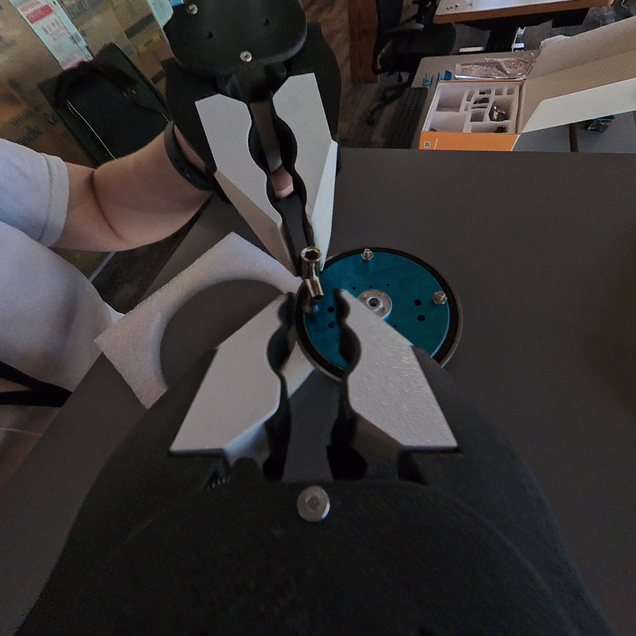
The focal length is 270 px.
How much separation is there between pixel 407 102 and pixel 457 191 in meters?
1.244

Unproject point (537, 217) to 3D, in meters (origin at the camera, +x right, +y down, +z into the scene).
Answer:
(0.158, -0.072, 0.192)

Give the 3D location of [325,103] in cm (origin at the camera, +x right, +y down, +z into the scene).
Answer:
(0.4, -11.0, 13.7)

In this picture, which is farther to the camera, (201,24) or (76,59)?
(76,59)

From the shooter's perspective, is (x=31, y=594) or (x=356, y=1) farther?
(x=356, y=1)

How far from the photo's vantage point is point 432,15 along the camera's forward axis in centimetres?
191.6

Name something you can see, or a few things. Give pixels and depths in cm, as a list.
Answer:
- dark table (533, 240): 18.3 cm
- blue round plate (406, 302): 15.0 cm

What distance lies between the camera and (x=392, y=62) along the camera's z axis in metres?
1.936

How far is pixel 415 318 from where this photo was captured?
14.5 cm

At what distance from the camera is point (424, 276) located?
0.156 meters

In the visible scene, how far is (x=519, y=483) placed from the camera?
57 mm

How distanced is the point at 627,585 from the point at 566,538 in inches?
0.81

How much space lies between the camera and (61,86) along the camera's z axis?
1295 mm

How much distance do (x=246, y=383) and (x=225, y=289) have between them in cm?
14.7

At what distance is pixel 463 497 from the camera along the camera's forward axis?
0.055 meters

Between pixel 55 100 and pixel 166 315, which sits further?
pixel 55 100

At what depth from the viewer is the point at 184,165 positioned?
248 millimetres

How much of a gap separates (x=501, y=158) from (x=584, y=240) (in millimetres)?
101
